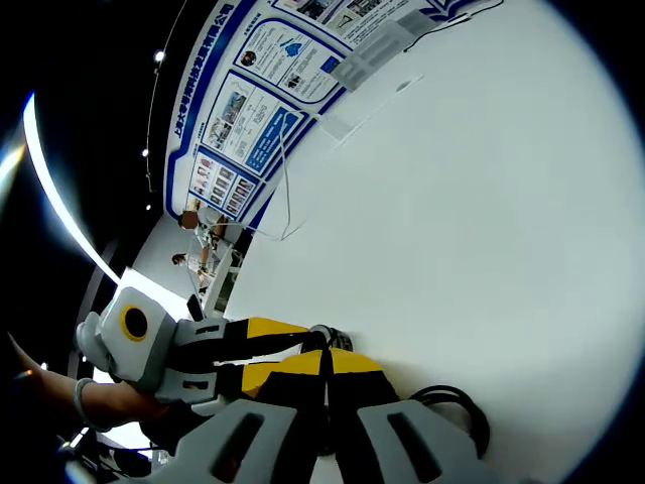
- Determine whether the spot at (238, 169) or the spot at (402, 370) is closer to the camera.
= spot at (402, 370)
- Is the spot at (309, 232) further back in the scene than the spot at (347, 356)? (Y/N)
= Y
- Nearer to camera: the spot at (414, 352), or the spot at (442, 235)?
= spot at (414, 352)
- Measure the spot at (309, 232) to the spot at (347, 356), straight line. [cm] Leave out the unit.
= 22.8
- Estimate the camera's range to the spot at (473, 297). [cm] Leave out the unit.
= 8.4
- Please estimate how far the spot at (402, 370) lies from the spot at (473, 297). [cm] Leave out the unit.
= 5.3
- how far the spot at (414, 352) from the spot at (442, 235)
[cm] Leave out the unit.
= 7.1
